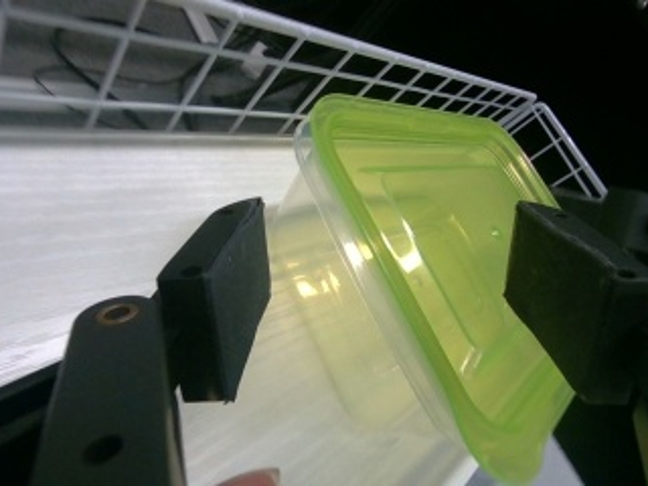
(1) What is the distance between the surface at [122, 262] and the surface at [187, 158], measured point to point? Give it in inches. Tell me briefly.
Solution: Close to 1.9 inches.
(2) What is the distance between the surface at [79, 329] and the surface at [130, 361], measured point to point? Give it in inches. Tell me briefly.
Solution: Close to 0.5 inches.
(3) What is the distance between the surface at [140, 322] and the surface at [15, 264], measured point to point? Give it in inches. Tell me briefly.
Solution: Close to 2.4 inches.
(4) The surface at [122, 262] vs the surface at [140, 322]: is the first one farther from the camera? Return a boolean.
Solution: true
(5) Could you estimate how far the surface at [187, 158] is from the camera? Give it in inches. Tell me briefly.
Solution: About 6.1 inches.
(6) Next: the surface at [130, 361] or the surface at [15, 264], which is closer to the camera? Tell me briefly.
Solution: The surface at [130, 361].
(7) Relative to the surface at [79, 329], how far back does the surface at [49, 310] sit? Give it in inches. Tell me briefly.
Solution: About 1.6 inches further away.
